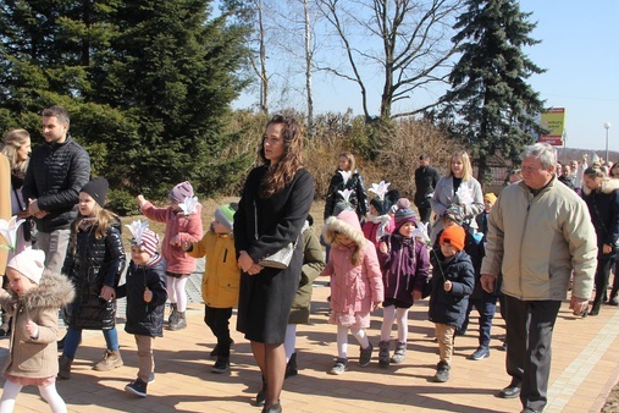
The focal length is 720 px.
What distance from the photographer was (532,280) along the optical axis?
5240 mm

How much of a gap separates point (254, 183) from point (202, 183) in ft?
51.4

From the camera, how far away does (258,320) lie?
15.3 ft

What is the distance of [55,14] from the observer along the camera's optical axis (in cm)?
1873

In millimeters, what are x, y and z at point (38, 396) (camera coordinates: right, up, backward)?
(-2071, -1451, -5282)

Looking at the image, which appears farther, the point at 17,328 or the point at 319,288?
the point at 319,288

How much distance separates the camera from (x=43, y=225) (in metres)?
6.04

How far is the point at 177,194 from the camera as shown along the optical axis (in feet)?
21.1

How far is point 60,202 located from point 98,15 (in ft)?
47.4

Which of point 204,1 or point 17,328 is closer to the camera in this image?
point 17,328

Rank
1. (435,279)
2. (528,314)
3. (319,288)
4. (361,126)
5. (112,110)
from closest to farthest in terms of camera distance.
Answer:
(528,314) → (435,279) → (319,288) → (112,110) → (361,126)

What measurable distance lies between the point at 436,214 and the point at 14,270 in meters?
4.81

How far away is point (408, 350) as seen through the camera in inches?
285

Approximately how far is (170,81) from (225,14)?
8.54ft

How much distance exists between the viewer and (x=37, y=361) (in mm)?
4215

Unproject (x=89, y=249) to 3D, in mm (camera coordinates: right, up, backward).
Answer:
(-1765, -347, -5630)

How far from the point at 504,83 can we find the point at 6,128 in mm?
23215

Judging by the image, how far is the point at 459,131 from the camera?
34.7 meters

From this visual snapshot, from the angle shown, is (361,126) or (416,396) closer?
(416,396)

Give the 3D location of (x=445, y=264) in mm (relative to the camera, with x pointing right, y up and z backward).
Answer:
(1190, -514, -6395)

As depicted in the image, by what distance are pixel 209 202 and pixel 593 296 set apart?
48.5ft

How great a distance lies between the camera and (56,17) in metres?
18.6

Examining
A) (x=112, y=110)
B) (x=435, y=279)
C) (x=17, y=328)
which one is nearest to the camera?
(x=17, y=328)
